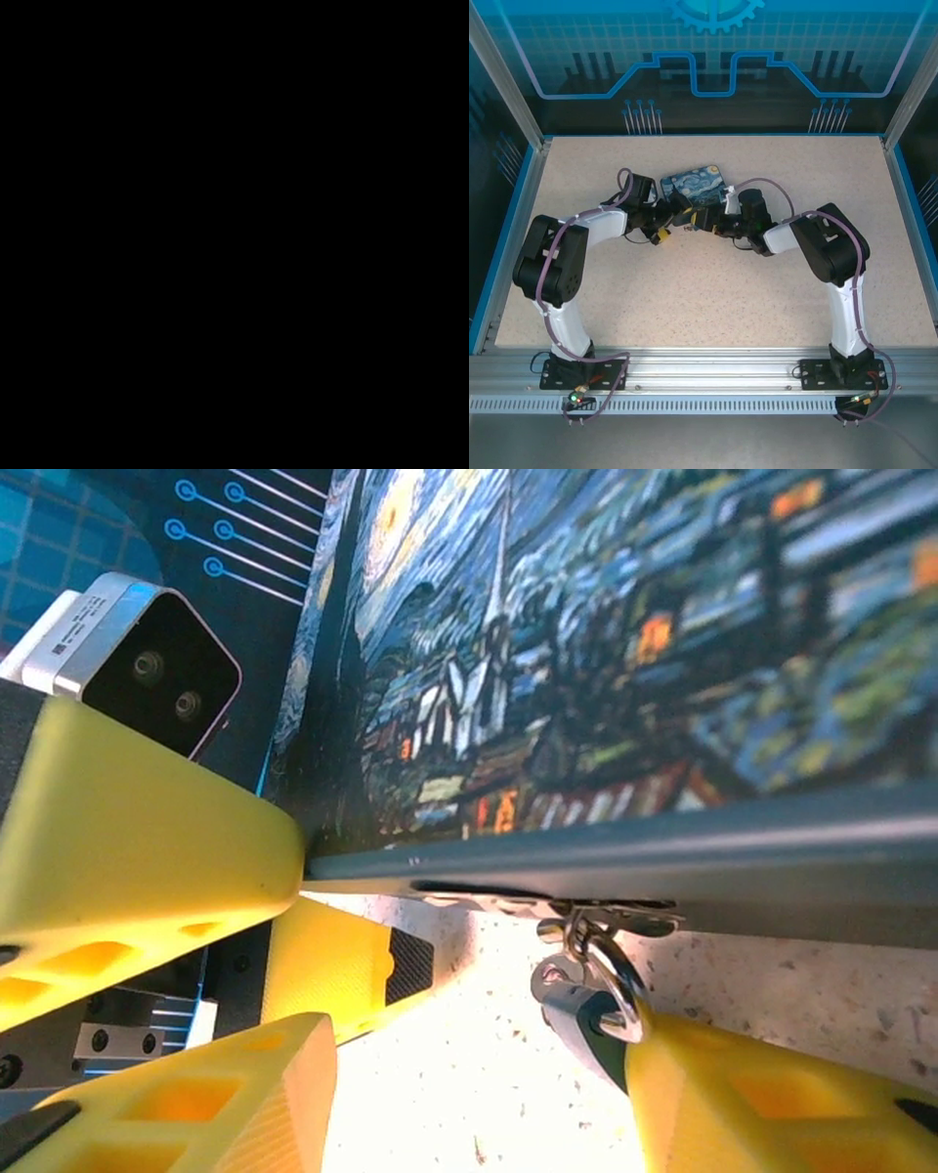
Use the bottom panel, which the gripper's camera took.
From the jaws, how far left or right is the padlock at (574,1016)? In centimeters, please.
1.7 centimeters to the right
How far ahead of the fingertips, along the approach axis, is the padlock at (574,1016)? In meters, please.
0.007 meters
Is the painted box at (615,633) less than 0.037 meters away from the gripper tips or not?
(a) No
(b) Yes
a
